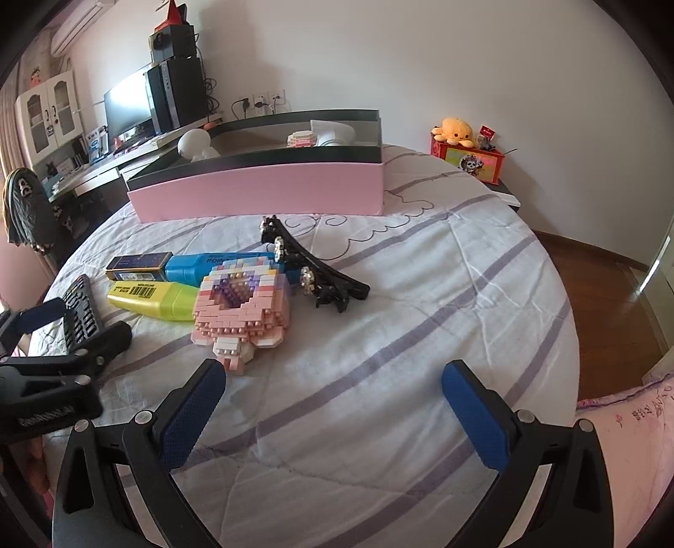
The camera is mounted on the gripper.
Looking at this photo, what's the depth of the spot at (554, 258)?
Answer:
120.1 centimeters
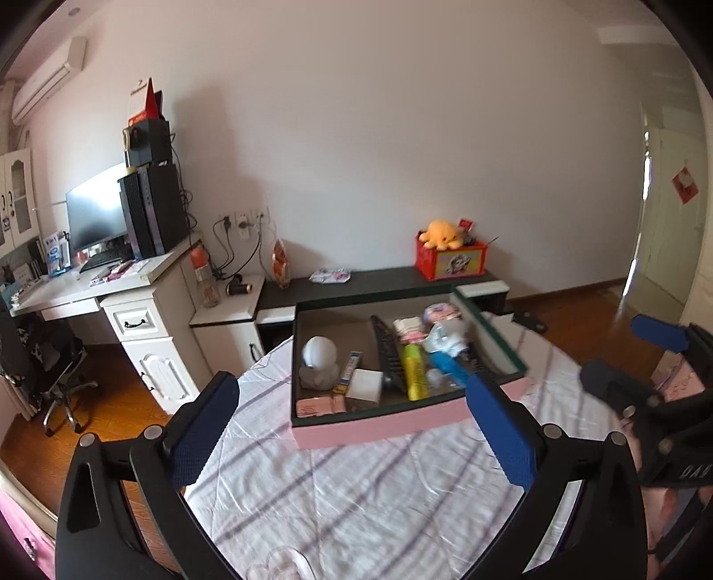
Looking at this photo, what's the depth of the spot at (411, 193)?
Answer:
130.7 centimeters
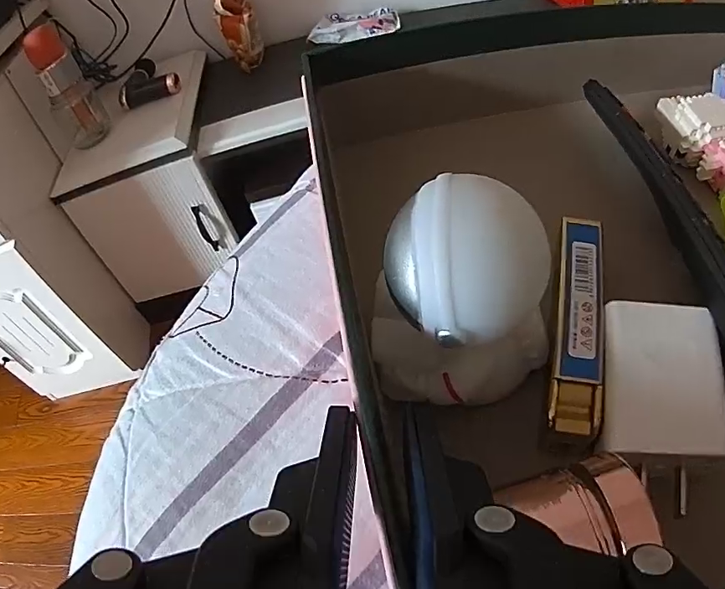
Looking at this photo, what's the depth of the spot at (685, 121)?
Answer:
18.7 centimeters
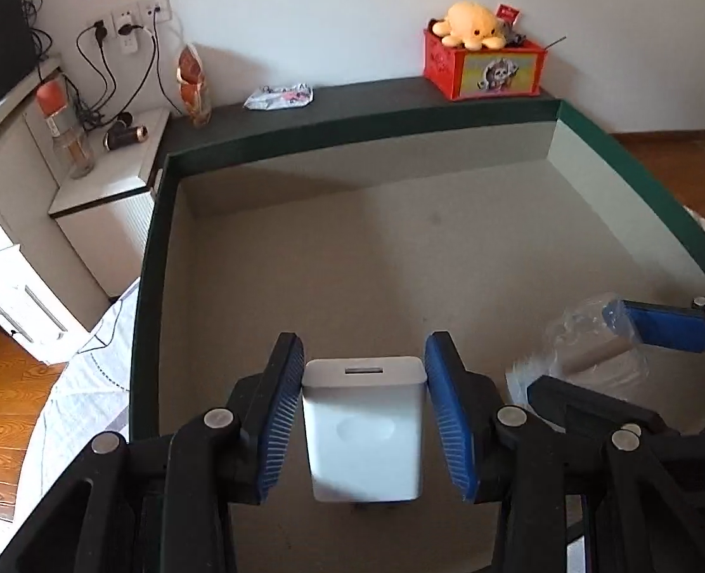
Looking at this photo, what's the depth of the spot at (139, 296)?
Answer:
14.6 centimeters
